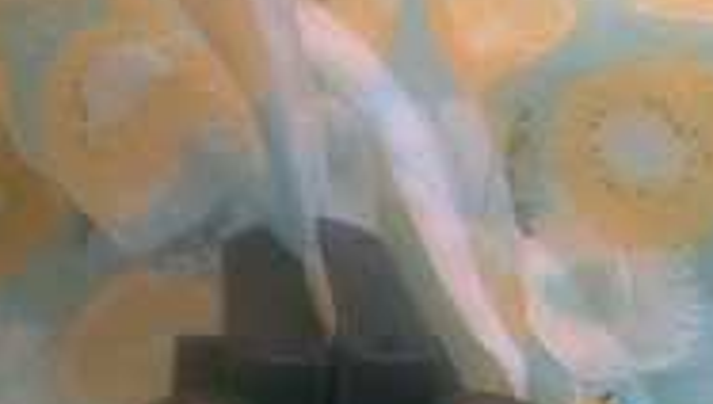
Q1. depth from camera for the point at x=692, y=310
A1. About 7.6 in

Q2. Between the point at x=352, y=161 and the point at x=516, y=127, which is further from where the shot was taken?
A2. The point at x=516, y=127

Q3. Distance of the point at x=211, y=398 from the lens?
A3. About 2.9 in

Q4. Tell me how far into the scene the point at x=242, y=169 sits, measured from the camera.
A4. About 4.8 in

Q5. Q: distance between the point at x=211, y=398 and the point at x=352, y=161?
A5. About 2.7 in

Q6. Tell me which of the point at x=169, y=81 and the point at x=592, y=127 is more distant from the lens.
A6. The point at x=592, y=127

